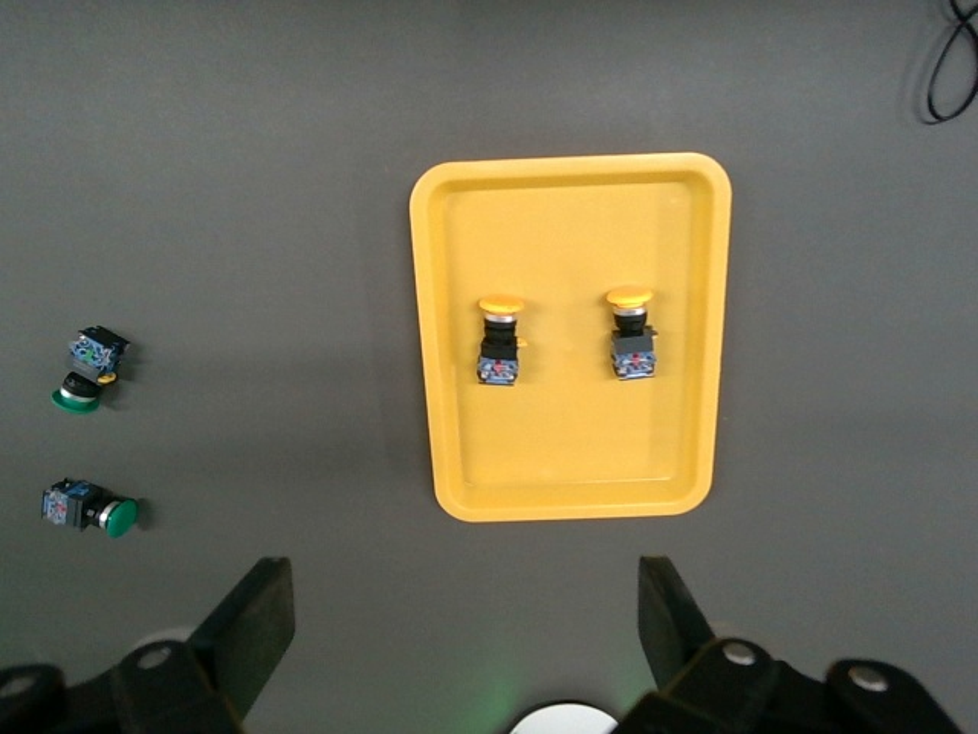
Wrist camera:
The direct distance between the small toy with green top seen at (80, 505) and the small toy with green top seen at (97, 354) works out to 6.4 inches.
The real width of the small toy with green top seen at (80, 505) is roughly 1.8 inches.
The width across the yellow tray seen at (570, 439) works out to 10.4 inches.
